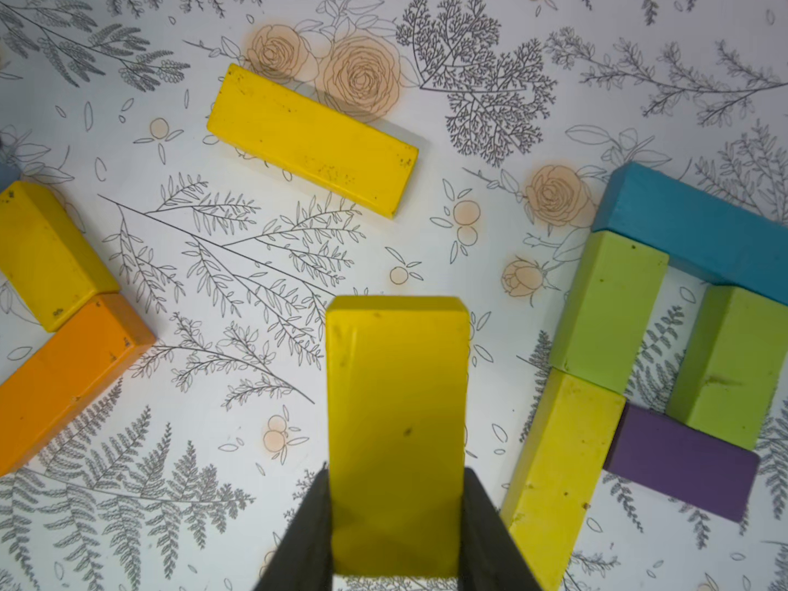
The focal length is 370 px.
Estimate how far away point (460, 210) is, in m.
0.17
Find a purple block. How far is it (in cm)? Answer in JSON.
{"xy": [664, 455], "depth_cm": 15.6}
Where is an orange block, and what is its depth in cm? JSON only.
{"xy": [98, 343], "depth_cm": 16.1}
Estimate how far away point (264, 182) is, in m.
0.17
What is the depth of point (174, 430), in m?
0.17
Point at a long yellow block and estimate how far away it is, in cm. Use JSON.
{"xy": [580, 409], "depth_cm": 15.7}
